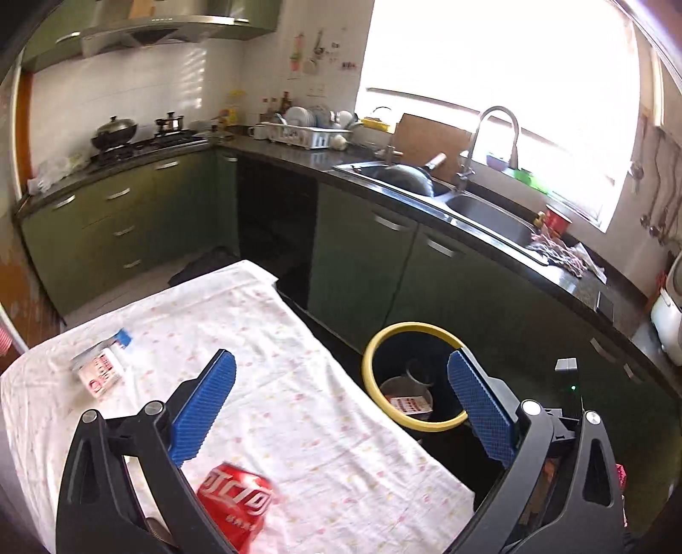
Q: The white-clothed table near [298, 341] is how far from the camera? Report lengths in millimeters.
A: Around 388 millimeters.
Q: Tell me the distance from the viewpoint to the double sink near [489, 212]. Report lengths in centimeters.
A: Around 92 centimeters.
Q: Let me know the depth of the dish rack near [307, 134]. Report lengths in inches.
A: Around 45 inches.
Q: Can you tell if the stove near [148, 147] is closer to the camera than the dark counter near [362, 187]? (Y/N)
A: N.
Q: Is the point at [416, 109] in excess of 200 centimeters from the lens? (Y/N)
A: N.
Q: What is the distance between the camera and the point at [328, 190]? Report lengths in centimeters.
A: Around 90 centimeters.
